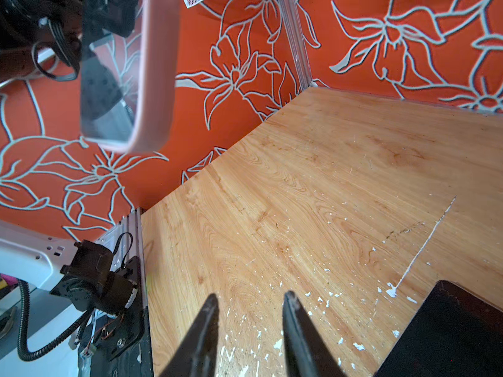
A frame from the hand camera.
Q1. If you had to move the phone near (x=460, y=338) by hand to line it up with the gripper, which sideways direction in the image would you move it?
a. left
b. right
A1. a.

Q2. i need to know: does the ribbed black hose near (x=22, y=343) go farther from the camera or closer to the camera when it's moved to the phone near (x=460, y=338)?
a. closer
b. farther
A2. a.

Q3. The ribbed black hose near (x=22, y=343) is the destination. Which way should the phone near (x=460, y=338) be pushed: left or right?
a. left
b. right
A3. a.

